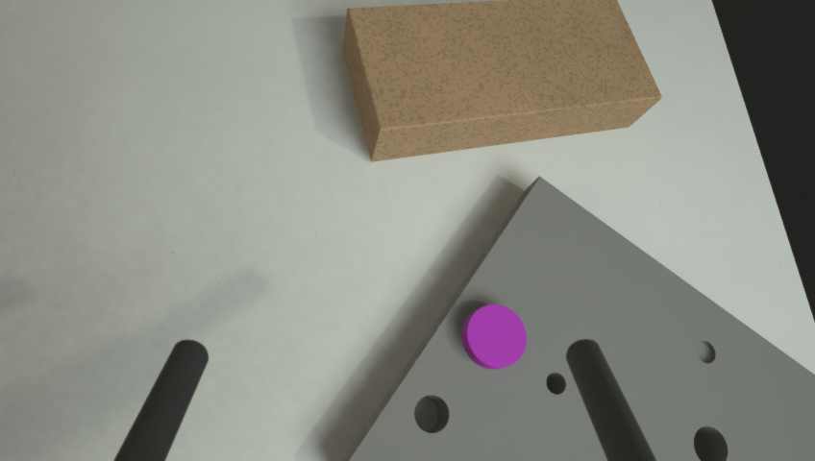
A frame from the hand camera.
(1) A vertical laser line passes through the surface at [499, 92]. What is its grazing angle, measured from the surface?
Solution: 90°
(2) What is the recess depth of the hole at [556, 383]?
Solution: 1.5 cm
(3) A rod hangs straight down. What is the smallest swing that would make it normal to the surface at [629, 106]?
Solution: 89°
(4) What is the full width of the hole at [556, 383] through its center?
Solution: 1.0 cm
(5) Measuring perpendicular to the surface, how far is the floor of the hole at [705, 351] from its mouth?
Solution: 0.3 cm
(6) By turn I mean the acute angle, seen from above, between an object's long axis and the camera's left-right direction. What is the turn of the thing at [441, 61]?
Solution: 14°
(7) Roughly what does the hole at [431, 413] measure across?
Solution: 1.6 cm
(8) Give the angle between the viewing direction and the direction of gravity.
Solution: 23°
